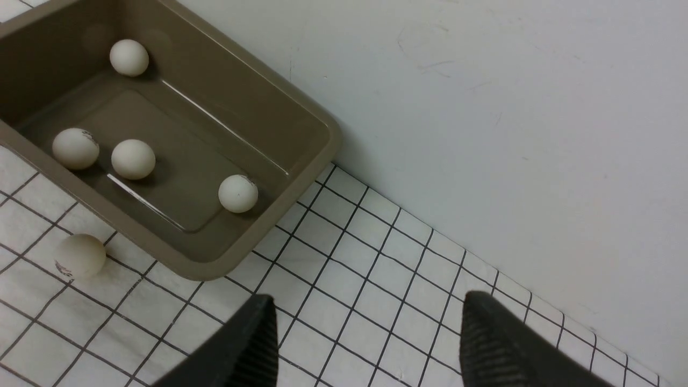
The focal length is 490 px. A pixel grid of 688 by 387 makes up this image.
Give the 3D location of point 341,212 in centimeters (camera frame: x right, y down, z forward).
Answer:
(-1.6, 1.1, 56.6)

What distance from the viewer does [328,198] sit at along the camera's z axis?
569 mm

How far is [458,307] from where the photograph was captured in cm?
55.4

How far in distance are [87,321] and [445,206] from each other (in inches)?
14.85

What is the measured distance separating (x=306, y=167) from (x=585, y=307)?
0.37 m

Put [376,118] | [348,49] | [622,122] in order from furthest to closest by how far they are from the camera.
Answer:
[376,118], [348,49], [622,122]

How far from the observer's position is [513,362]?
84mm

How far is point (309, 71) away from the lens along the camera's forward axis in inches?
20.30

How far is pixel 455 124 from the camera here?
1.562 ft

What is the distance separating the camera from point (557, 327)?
1.917 feet

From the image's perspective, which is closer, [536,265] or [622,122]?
[622,122]

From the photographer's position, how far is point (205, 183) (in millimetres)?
525

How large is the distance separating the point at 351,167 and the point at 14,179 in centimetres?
34.6

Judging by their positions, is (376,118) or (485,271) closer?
(376,118)

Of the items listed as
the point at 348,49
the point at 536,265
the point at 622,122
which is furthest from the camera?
the point at 536,265

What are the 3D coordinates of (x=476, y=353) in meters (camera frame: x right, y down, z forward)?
(0.026, 0.032, 0.104)

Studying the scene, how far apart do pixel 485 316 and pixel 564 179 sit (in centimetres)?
40.6

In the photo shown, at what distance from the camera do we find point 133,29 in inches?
21.38

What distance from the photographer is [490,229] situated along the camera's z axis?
556 mm

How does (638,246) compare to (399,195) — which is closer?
(638,246)

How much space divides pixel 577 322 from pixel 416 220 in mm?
231

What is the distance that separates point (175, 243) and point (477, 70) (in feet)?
1.07

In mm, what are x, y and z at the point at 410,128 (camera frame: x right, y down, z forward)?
(59, -76, 506)
